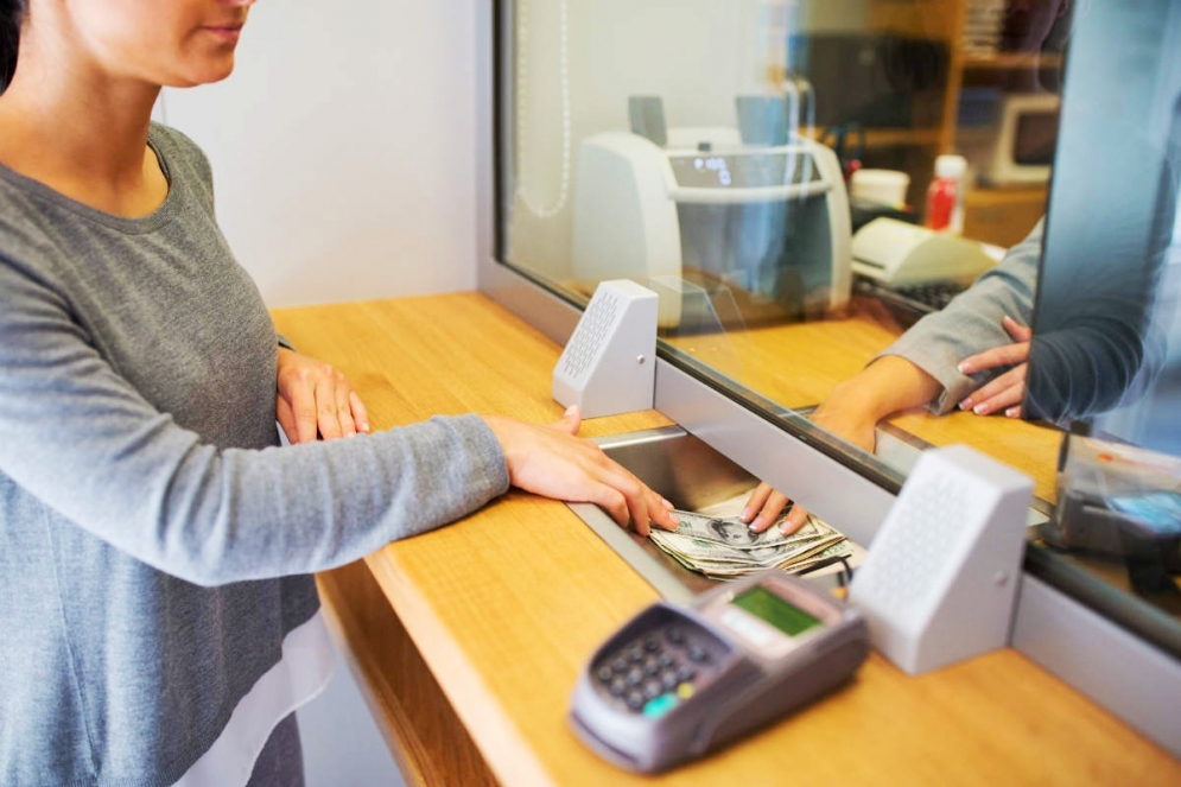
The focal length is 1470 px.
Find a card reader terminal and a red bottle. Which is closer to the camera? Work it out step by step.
Card reader terminal: at (715, 668), depth ≈ 85.7 cm
Red bottle: at (947, 195), depth ≈ 207.6 cm
Compare the depths: 85.7 < 207.6
Closer: card reader terminal
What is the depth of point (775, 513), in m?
1.164
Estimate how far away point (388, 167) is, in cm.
157.1
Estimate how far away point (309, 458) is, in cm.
98.7
